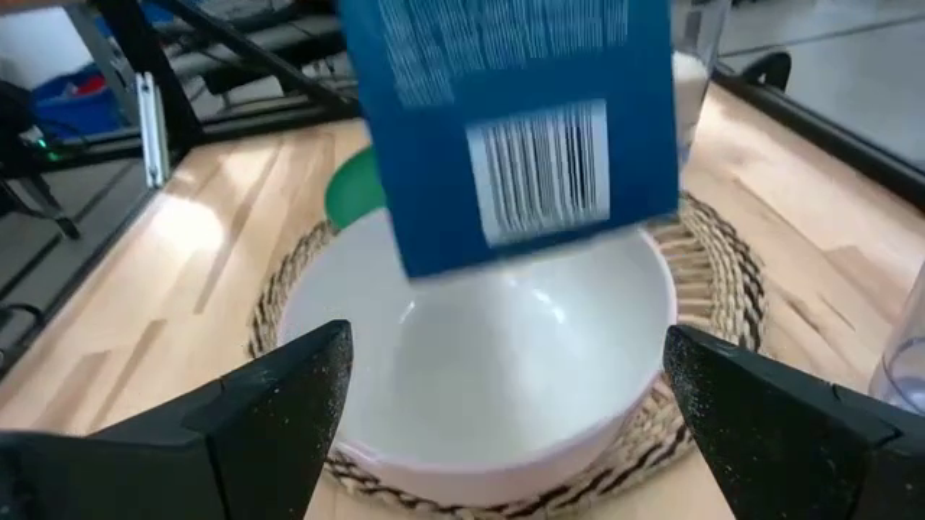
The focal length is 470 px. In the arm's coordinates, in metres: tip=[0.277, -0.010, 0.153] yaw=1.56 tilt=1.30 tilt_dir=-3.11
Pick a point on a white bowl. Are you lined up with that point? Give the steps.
White bowl: at (492, 360)
Spot straight below the gripper: below the image
Error right in the image ≈ -0.016 m
Error up in the image ≈ 0.109 m
Image right, in the arm's axes = (cos(yaw), sin(yaw)) = (cos(1.56), sin(1.56)) = (0.011, 1.000)
Image up, in the arm's axes = (-sin(yaw), cos(yaw)) = (-1.000, 0.011)
Move = error right · image right + error up · image up = -0.016 · (0.011, 1.000) + 0.109 · (-1.000, 0.011) = (-0.109, -0.015) m
Target = tip + move = (0.277, -0.010) + (-0.109, -0.015) = (0.168, -0.025) m
Distance to move = √((-0.109)² + (-0.015)²) = 0.110 m
Lined up (within 0.02 m)? 0.110 ≥ 0.02, so no
